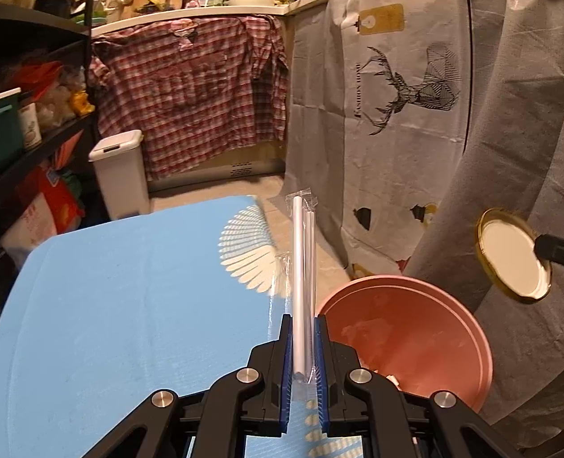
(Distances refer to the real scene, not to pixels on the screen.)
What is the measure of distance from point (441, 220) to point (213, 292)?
33.5 cm

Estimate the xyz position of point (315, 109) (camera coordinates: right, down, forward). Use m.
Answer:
(0.101, -0.387, 0.824)

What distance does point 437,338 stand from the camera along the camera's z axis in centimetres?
35.9

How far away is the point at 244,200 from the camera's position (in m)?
0.504

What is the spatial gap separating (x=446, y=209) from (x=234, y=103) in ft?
3.209

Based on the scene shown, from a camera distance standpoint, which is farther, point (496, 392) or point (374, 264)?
point (374, 264)

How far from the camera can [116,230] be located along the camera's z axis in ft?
1.381

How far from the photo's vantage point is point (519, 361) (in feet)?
0.828

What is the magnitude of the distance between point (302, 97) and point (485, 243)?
0.910m

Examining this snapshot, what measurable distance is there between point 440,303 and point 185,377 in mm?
357

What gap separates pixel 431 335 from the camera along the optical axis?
370 millimetres

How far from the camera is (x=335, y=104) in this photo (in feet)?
2.091

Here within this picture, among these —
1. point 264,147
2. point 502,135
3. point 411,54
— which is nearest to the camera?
point 502,135

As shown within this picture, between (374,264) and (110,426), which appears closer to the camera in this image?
(110,426)

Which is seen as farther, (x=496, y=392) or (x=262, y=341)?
(x=496, y=392)

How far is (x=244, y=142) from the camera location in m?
1.159

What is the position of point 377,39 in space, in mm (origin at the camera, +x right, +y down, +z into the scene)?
(169, -368, 411)

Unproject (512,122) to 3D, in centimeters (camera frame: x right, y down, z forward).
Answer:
(29.0, -14.8, 24.1)

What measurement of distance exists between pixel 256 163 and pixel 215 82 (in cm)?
46.4

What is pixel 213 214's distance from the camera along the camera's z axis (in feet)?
1.514

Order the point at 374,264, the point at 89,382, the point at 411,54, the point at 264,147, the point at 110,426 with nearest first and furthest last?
the point at 110,426 → the point at 89,382 → the point at 411,54 → the point at 374,264 → the point at 264,147

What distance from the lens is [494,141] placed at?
26.8 cm

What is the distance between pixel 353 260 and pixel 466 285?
371 mm
